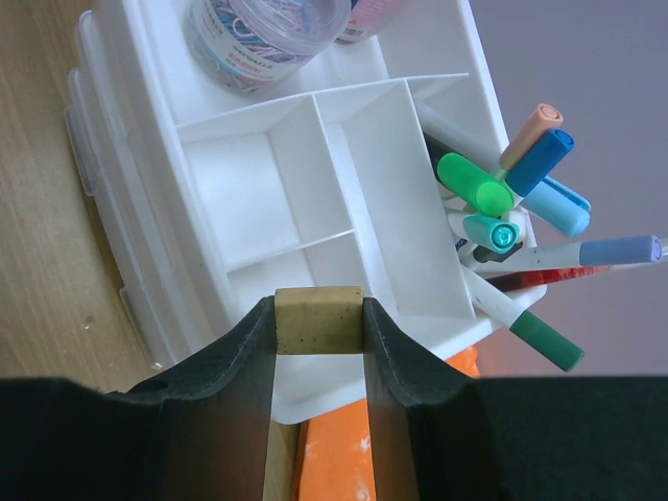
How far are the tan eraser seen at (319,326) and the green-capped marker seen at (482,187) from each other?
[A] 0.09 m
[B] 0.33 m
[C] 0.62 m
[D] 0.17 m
[A]
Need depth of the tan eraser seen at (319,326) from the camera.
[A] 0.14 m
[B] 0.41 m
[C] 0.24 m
[A]
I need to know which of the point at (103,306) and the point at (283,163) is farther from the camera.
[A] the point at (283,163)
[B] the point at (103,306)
[B]
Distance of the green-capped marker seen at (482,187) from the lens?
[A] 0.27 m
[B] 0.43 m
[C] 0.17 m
[C]
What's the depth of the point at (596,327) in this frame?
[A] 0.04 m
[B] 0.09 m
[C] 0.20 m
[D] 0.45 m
[D]
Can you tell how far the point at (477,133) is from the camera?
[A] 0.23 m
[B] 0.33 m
[A]
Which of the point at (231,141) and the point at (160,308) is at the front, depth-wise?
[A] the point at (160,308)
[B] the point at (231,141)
[B]
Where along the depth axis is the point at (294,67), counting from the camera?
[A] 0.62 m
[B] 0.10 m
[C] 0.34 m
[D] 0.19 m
[D]
